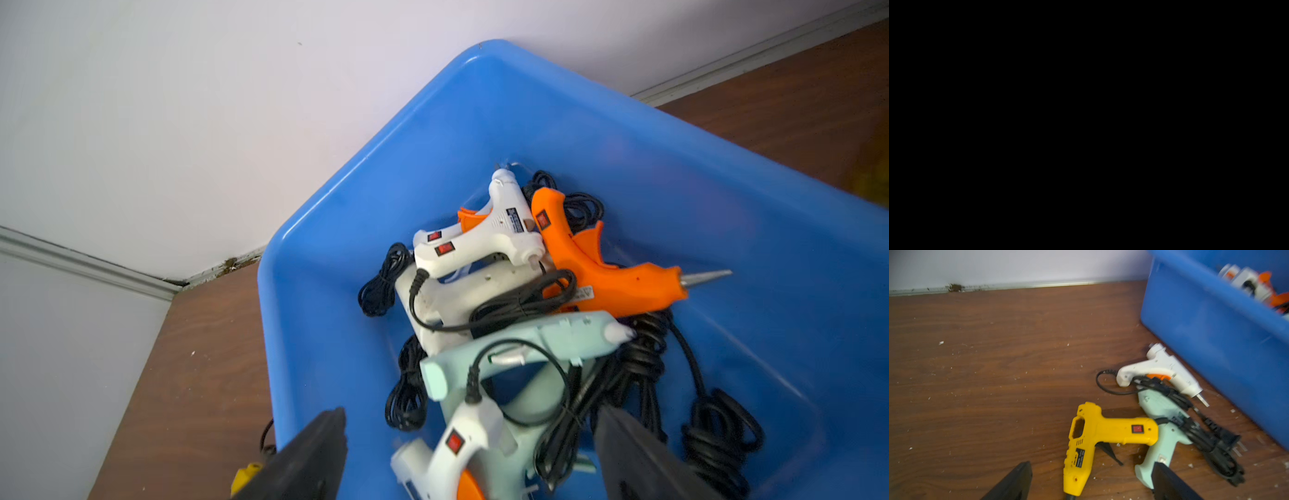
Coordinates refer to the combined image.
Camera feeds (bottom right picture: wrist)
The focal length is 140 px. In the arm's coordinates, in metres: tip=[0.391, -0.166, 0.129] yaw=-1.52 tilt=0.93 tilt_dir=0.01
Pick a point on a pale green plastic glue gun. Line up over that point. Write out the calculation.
Pale green plastic glue gun: pixel (1154, 408)
Spot straight below the gripper: (1085, 462)
Offset right in the picture ≈ 0.098 m
Offset up in the picture ≈ 0.065 m
Picture right, in the arm's axes = (cos(yaw), sin(yaw)) = (cos(-1.52), sin(-1.52)) = (0.051, -0.999)
Picture up, in the arm's axes = (-sin(yaw), cos(yaw)) = (0.999, 0.051)
Move = offset right × picture right + offset up × picture up = 0.098 × (0.051, -0.999) + 0.065 × (0.999, 0.051) = (0.070, -0.095) m
Target = tip + move = (0.391, -0.166) + (0.070, -0.095) = (0.461, -0.261) m
Length of the move = √(0.070² + (-0.095)²) = 0.118 m
Lined up to begin with (within 0.02 m)? 0.118 ≥ 0.02, so no
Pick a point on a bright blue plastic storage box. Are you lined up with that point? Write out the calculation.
Bright blue plastic storage box: pixel (1214, 336)
Spot straight below the gripper: (1085, 462)
Offset right in the picture ≈ 0.172 m
Offset up in the picture ≈ 0.144 m
Picture right, in the arm's axes = (cos(yaw), sin(yaw)) = (cos(-1.52), sin(-1.52)) = (0.051, -0.999)
Picture up, in the arm's axes = (-sin(yaw), cos(yaw)) = (0.999, 0.051)
Move = offset right × picture right + offset up × picture up = 0.172 × (0.051, -0.999) + 0.144 × (0.999, 0.051) = (0.153, -0.164) m
Target = tip + move = (0.391, -0.166) + (0.153, -0.164) = (0.544, -0.330) m
Length of the move = √(0.153² + (-0.164)²) = 0.224 m
Lined up (within 0.02 m)? 0.224 ≥ 0.02, so no
